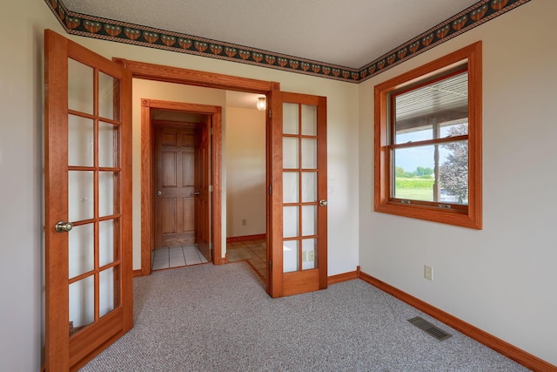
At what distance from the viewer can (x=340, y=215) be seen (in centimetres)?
302

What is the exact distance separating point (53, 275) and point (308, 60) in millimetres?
2845

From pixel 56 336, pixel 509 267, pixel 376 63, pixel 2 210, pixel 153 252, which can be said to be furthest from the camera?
pixel 153 252

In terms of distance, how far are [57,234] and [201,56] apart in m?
1.84

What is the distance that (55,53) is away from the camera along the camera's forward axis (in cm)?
146

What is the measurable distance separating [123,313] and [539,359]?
287 centimetres

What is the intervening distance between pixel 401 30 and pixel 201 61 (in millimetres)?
1825

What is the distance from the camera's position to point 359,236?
312cm

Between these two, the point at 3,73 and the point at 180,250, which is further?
the point at 180,250

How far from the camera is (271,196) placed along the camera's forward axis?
101 inches

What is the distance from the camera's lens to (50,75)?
4.74 ft

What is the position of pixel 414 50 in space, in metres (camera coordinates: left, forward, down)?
(-1.29, 2.39, -1.27)

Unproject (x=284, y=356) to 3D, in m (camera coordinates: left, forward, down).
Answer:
(-0.04, 1.72, 1.16)

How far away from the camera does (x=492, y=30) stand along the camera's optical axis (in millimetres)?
1817

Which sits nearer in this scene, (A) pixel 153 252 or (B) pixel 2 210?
(B) pixel 2 210

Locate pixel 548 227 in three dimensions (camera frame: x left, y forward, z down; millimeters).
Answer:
(-1664, 1562, 257)

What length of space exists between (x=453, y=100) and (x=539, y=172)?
90 cm

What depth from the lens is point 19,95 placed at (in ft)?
4.41

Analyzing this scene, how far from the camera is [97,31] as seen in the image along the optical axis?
206cm

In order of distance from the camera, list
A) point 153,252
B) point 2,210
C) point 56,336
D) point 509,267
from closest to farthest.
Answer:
point 2,210, point 56,336, point 509,267, point 153,252

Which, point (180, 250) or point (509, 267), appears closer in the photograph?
point (509, 267)

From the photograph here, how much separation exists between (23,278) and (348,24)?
9.20 ft

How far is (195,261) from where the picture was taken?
12.1 ft
